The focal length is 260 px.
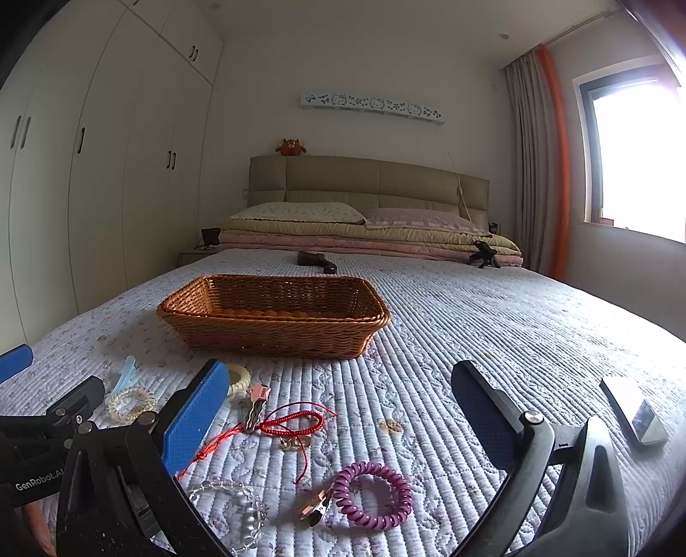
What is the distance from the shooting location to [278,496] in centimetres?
13.0

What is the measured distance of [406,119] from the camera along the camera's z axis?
5.834ft

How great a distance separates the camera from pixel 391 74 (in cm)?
166.6

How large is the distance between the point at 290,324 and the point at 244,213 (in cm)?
117.6

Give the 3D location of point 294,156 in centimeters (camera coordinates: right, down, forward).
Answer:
(-34.2, -93.9, 174.3)

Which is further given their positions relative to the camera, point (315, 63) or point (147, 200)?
point (315, 63)

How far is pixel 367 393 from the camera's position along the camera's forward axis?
0.835 feet

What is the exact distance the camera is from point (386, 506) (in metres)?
0.13

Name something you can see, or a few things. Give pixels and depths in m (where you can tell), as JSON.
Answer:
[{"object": "brown wicker basket", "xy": [273, 330], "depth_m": 0.273}, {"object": "red cord bracelet", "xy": [295, 424]}, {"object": "pink clip", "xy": [256, 396], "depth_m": 0.221}, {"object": "purple coil hair tie", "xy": [373, 494]}]

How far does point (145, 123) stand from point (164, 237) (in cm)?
78.8

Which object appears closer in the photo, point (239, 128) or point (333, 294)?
point (333, 294)

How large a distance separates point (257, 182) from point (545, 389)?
195.7cm

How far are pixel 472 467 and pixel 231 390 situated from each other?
0.23 m

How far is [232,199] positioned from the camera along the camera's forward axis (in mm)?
1898

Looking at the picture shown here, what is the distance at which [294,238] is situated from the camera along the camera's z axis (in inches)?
49.77

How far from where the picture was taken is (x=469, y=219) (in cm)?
182.9

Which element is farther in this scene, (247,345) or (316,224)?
(316,224)

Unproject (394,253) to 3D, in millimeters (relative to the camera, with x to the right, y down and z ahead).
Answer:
(261, -159, 1292)
